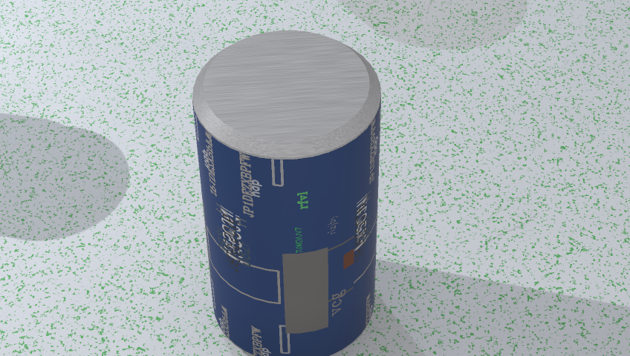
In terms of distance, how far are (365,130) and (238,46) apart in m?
0.060

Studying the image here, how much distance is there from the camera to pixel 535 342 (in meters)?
0.542

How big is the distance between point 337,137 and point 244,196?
0.040 m

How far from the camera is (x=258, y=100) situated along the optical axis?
46.4cm

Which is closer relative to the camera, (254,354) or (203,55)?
(254,354)

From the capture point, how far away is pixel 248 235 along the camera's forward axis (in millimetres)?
482

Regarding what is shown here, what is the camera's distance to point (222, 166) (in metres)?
0.465

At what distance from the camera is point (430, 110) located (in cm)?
63.9

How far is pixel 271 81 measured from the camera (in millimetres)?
470

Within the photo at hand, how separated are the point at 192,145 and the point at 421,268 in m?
0.127

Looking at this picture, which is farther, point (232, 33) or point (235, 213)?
point (232, 33)

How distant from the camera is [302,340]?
0.520 meters

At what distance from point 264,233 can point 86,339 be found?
110 millimetres

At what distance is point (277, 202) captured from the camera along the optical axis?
0.465 meters

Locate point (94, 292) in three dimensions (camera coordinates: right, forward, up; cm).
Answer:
(-9.2, 56.3, -4.8)

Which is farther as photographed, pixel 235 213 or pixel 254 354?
pixel 254 354

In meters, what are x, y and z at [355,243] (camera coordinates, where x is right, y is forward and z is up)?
(0.015, 0.496, -0.024)
